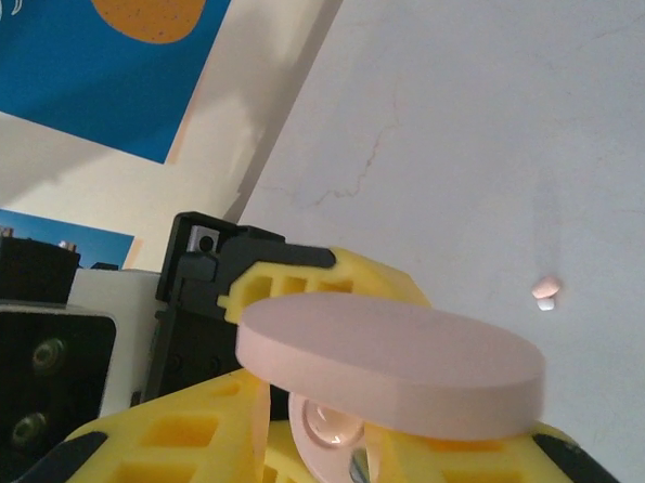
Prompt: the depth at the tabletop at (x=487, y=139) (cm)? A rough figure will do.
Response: 41 centimeters.

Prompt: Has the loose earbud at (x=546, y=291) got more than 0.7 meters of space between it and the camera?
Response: No.

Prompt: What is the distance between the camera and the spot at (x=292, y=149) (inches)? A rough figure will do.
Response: 25 inches.

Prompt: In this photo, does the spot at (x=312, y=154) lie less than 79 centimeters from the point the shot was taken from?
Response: Yes.

